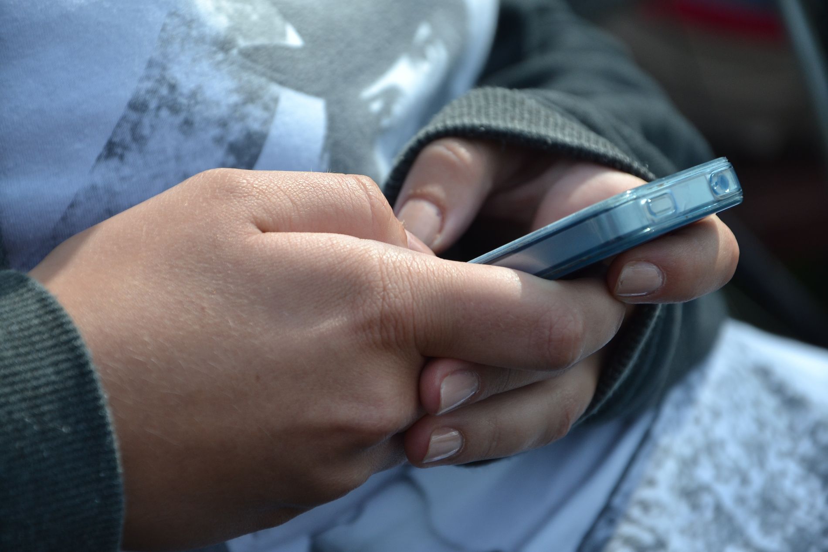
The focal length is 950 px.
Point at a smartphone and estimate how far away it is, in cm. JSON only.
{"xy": [621, 222], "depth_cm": 24.9}
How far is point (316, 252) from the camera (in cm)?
25.0
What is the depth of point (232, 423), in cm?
24.3
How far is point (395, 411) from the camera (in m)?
0.254
